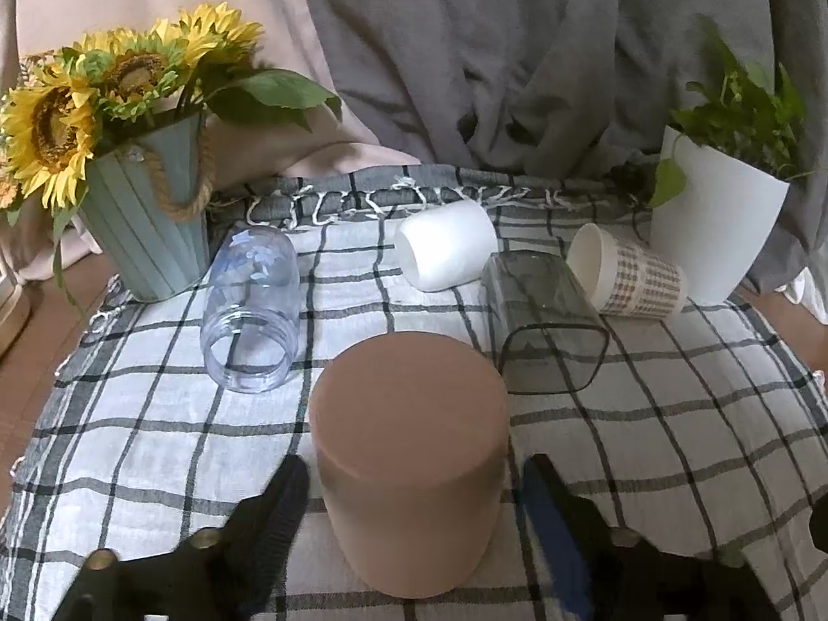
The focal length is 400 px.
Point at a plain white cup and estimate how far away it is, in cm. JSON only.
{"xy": [448, 245], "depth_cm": 28.5}
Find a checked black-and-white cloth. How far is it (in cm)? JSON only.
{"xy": [676, 438], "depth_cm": 21.5}
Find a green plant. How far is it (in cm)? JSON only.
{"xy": [714, 226], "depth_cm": 26.4}
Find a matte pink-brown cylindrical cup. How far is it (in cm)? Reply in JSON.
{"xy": [410, 463], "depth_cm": 9.5}
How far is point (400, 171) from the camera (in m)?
0.422
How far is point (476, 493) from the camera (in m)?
0.102
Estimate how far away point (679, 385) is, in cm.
24.7
